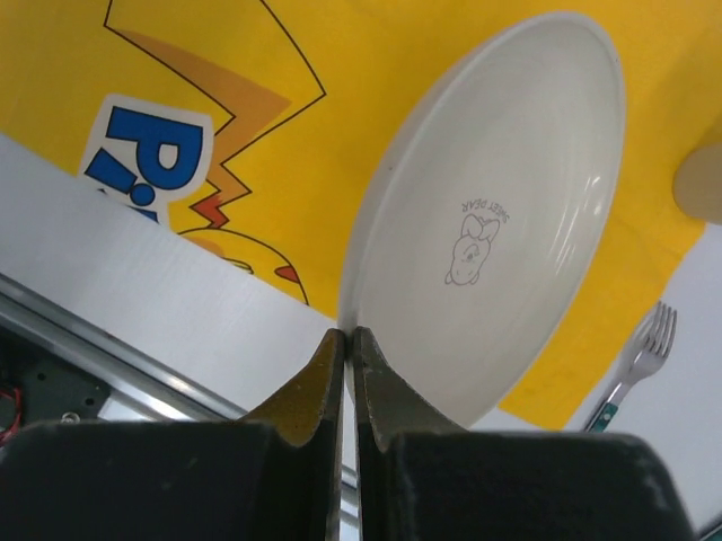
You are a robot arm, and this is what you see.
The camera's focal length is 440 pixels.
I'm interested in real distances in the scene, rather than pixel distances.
Question: How far is the point at (316, 86) away from the point at (28, 260)?
Answer: 25.3 centimetres.

Question: What is the depth value of the point at (28, 260)?
Answer: 33.0 centimetres.

Question: Range to the point at (52, 225)?
Answer: 32.6 centimetres.

Question: If I'm looking through this camera, how far away is the point at (107, 134)?
Answer: 31.4 centimetres.

Question: Please verify whether the lens is less than 68 centimetres from the point at (272, 173). Reply YES or NO.
Answer: YES.

Question: If I'm looking through this camera, how far away is the point at (131, 358)?
Answer: 35.5 centimetres.

